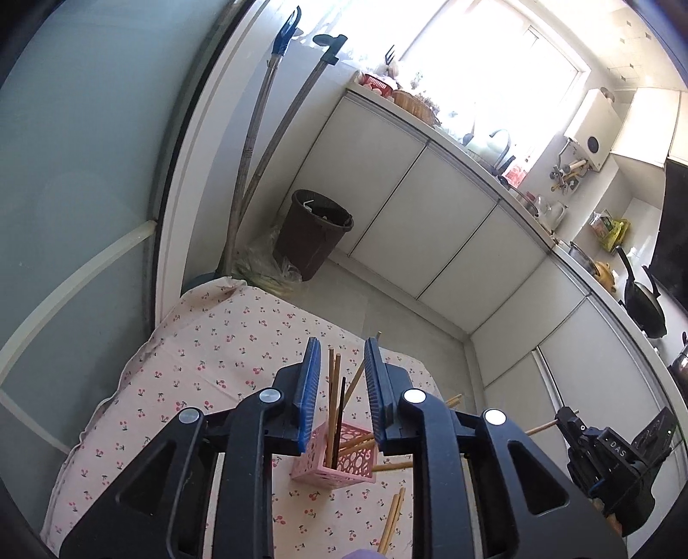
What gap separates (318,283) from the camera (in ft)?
3.707

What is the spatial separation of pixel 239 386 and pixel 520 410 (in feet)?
3.230

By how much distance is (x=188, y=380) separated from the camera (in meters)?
0.317

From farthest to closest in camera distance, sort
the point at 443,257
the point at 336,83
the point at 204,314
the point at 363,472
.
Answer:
the point at 443,257, the point at 336,83, the point at 204,314, the point at 363,472

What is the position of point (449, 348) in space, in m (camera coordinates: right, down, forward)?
(0.567, 0.359, 1.309)

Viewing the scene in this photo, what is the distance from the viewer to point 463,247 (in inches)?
44.11

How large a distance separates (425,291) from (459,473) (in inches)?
50.60

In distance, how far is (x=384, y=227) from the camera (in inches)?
45.27

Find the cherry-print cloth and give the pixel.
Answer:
(214, 357)

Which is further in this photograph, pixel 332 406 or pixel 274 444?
pixel 332 406

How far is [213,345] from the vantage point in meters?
0.386

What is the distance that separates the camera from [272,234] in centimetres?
97.8

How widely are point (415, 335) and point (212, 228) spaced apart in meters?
0.998

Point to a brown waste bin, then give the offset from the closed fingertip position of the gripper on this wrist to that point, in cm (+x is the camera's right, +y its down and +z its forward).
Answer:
(313, 232), offset (-10.5, -20.4, 78.3)

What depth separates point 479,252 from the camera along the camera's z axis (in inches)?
43.86

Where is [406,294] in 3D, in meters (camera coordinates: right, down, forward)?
(0.314, 0.067, 1.306)

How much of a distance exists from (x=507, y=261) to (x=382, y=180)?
710 millimetres

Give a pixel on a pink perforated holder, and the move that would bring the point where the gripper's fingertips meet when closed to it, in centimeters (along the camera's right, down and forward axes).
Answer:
(313, 463), offset (-3.5, 17.6, 12.2)

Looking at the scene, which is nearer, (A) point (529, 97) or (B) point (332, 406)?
(B) point (332, 406)

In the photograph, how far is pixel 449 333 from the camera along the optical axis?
1378mm
